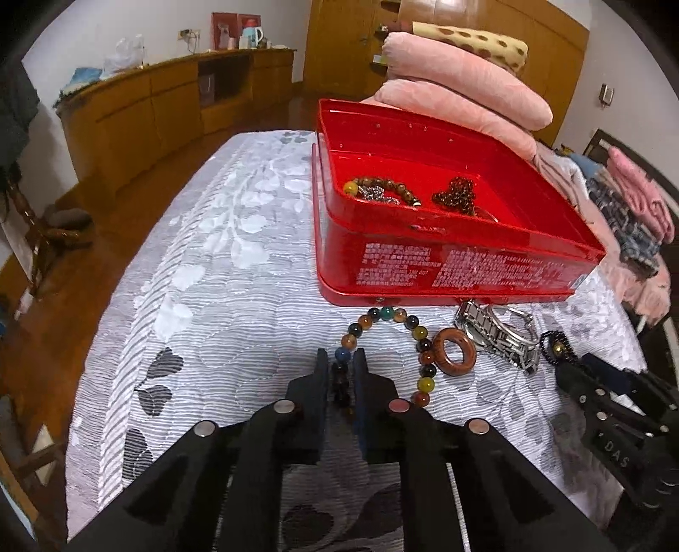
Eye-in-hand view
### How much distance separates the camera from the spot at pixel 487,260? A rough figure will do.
Roughly 5 inches.

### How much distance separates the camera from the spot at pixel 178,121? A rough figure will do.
Roughly 43 inches.

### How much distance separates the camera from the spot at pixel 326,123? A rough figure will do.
Roughly 10 inches.

